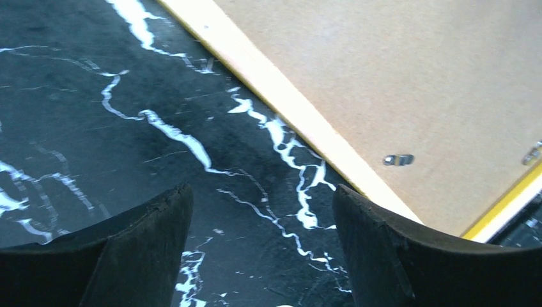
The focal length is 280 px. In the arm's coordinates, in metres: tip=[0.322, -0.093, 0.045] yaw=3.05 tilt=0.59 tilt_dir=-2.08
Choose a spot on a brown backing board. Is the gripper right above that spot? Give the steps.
Brown backing board: at (415, 70)
Spot straight below the gripper: (250, 169)
Offset right in the image ≈ 0.103 m
Offset up in the image ≈ 0.061 m
Image right, in the arm's axes = (cos(yaw), sin(yaw)) = (cos(3.05), sin(3.05)) = (-0.996, 0.091)
Image up, in the arm's axes = (-sin(yaw), cos(yaw)) = (-0.091, -0.996)
Move = offset right * image right + offset up * image up = 0.103 * (-0.996, 0.091) + 0.061 * (-0.091, -0.996) = (-0.108, -0.051) m
Target = tip + move = (0.322, -0.093) + (-0.108, -0.051) = (0.214, -0.144) m
Distance to move = sqrt((-0.108)^2 + (-0.051)^2) = 0.119 m
Lined up (within 0.02 m)? 0.119 >= 0.02, so no
